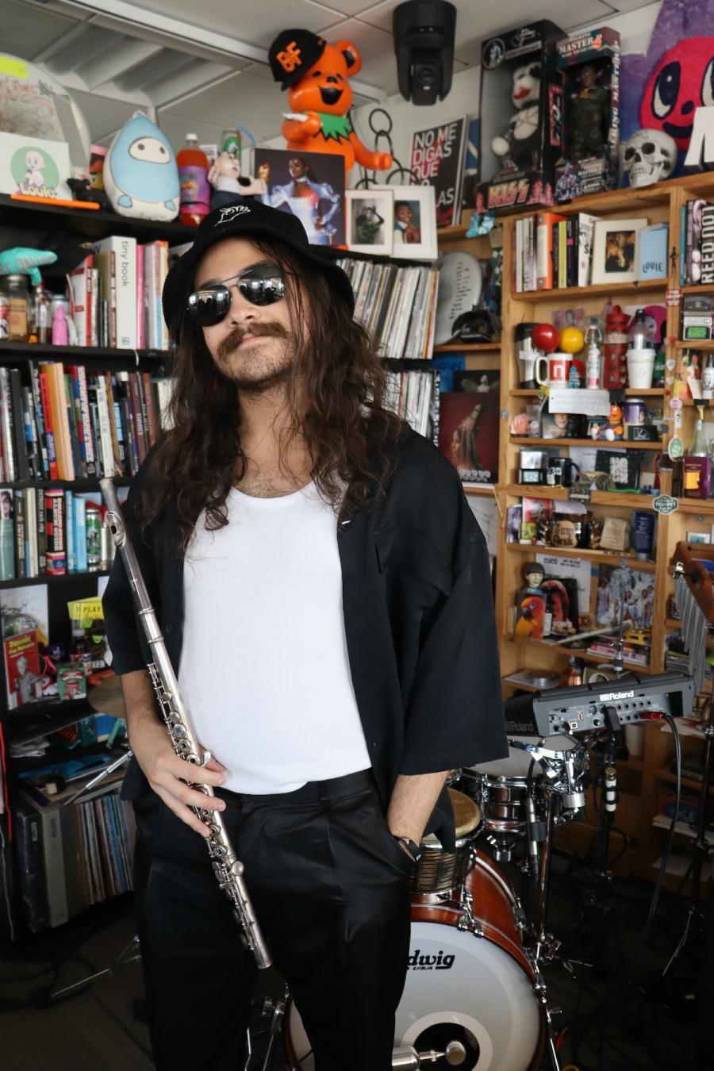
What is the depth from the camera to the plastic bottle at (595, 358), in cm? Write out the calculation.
Edge pixels: (594, 318), (594, 389)
Actual size parallel to the image plane ≈ 24.8 cm
Size in pixels = 389 - 318 = 71 px
Focal length ≈ 840 px
Depth = focal length * actual size / size in pixels = 840 * 24.8 / 71 = 293.4 cm
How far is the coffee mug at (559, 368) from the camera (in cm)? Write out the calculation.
Edge pixels: (559, 352), (559, 387)
Actual size parallel to the image plane ≈ 12.6 cm
Size in pixels = 387 - 352 = 35 px
Depth = focal length * actual size / size in pixels = 840 * 12.6 / 35 = 302.4 cm
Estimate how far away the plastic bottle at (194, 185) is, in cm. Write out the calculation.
Edge pixels: (191, 133), (195, 226)
Actual size parallel to the image plane ≈ 30.3 cm
Size in pixels = sqrt((195 - 191)^2 + (226 - 133)^2) = 93 px
Depth = focal length * actual size / size in pixels = 840 * 30.3 / 93 = 273.7 cm
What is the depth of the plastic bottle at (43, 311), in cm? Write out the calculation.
Edge pixels: (42, 284), (42, 344)
Actual size parallel to the image plane ≈ 18.1 cm
Size in pixels = 344 - 284 = 60 px
Depth = focal length * actual size / size in pixels = 840 * 18.1 / 60 = 253.4 cm
